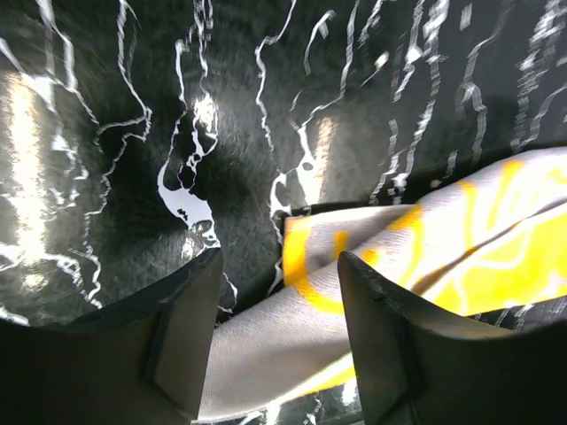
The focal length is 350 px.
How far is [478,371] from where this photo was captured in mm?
50

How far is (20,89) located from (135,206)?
2.27 inches

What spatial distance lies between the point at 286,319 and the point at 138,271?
0.08 metres

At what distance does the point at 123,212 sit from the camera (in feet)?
0.49

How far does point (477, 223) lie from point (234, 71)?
17.8cm

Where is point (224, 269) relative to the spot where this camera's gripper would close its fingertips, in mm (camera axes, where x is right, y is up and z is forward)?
(-30, -9, 32)

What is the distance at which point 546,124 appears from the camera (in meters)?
0.25

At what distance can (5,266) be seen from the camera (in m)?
0.14

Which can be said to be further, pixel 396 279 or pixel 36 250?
pixel 396 279

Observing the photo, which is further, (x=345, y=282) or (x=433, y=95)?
(x=433, y=95)

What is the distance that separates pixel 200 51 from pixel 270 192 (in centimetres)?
7.1

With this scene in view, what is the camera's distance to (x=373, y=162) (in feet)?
0.65

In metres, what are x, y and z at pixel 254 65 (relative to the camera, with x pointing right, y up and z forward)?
(-0.013, 0.066, 0.150)

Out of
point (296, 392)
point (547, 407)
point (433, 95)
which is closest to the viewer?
point (547, 407)

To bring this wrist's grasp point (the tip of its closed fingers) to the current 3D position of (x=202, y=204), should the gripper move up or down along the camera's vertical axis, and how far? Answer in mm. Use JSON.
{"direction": "up", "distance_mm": 24}

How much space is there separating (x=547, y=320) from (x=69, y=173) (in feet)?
1.53

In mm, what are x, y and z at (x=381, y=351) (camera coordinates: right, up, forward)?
(25, -35, 88)

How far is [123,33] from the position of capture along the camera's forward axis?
0.13 metres

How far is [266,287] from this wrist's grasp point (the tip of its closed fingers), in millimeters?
52

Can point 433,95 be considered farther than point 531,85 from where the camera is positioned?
No

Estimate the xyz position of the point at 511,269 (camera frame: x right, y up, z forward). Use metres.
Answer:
(0.189, -0.045, 0.284)

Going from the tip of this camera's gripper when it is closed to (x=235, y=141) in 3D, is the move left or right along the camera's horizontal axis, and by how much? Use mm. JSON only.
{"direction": "left", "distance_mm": 21}

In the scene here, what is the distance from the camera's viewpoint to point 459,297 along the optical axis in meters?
0.27

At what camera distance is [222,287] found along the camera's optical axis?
0.604 ft

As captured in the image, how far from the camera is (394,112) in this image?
0.19 m

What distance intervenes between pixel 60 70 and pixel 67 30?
14mm

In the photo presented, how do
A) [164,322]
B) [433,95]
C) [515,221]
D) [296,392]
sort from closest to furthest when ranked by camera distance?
[164,322] → [296,392] → [433,95] → [515,221]
